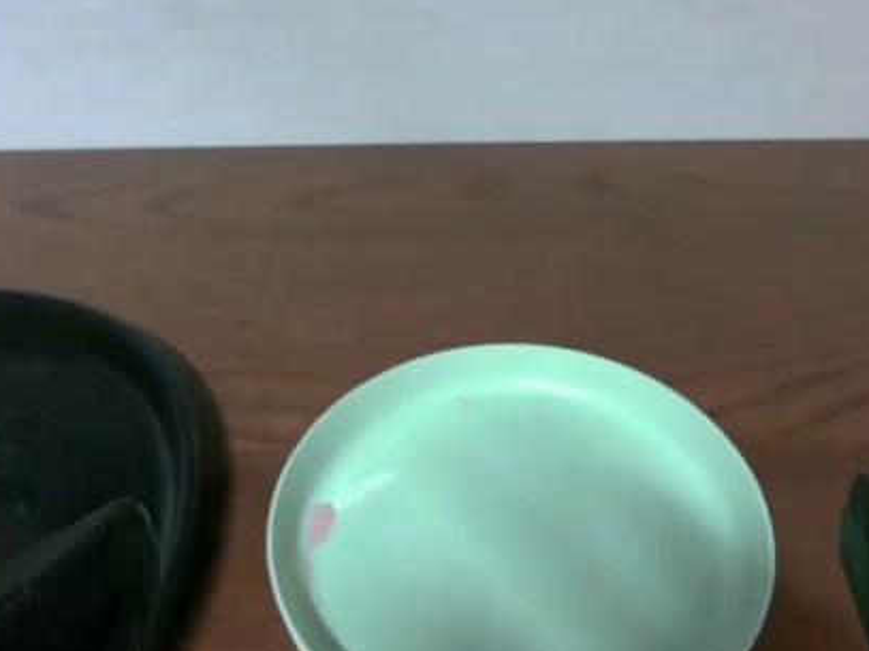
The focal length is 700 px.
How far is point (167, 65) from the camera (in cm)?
56.3
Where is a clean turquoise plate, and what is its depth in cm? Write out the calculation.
Location: (519, 532)
Edges: (272, 512), (767, 512)
Span in the image = 767 - 272 = 495 px
Real span ≈ 19.1 cm
Distance from the camera = focal length · real span / span in the image = 700 · 19.1 / 495 = 27.0 cm
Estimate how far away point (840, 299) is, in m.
0.427
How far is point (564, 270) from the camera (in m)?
0.454
